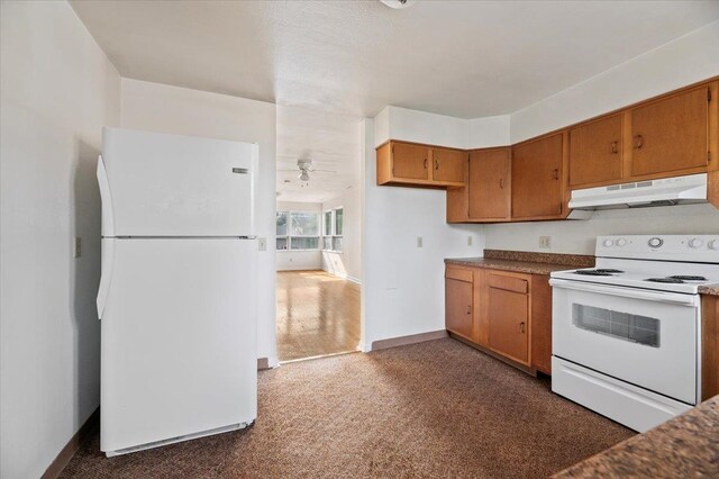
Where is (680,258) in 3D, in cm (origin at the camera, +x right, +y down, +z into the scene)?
(207, 12, 206)

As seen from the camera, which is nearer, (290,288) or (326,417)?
(326,417)

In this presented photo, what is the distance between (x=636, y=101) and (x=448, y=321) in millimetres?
2477

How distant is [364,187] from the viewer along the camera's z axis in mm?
3279

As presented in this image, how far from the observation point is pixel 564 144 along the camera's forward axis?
2701 mm

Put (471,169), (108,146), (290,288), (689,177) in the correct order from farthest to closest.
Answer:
(290,288) > (471,169) > (689,177) > (108,146)

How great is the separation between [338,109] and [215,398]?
2.62m

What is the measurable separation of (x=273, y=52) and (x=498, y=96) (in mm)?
1945

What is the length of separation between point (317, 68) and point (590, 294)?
247cm

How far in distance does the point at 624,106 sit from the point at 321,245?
893cm

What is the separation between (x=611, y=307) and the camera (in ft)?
6.59

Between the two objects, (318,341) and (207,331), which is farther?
(318,341)

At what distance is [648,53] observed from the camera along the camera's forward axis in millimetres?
2139

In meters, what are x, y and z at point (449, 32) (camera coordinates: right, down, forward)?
(0.55, -1.27, 1.95)

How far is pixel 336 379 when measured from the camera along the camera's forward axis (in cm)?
261

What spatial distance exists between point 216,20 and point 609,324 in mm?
3042

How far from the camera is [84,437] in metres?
1.80

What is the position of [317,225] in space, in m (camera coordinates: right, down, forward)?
(-1.40, -0.47, 10.62)

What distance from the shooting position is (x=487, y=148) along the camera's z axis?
3346mm

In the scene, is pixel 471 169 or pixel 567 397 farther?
pixel 471 169

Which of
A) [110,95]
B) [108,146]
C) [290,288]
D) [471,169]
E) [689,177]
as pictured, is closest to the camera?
[108,146]

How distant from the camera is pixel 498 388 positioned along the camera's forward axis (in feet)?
8.00

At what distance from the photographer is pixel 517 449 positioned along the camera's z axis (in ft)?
5.74
